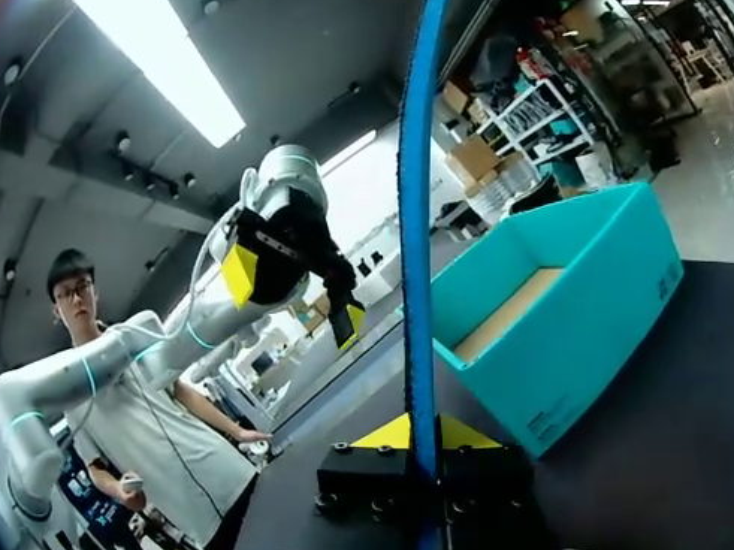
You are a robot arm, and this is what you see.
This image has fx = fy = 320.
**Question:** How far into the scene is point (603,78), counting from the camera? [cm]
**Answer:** It's roughly 200 centimeters from the lens.

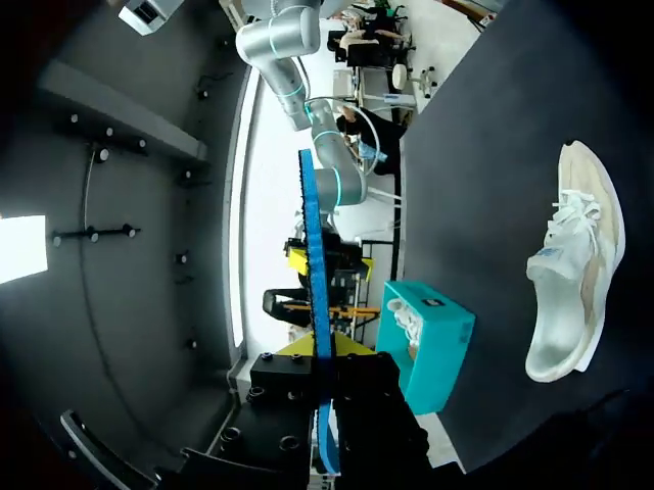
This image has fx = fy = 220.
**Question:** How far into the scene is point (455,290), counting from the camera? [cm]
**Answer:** It's roughly 49 centimeters from the lens.

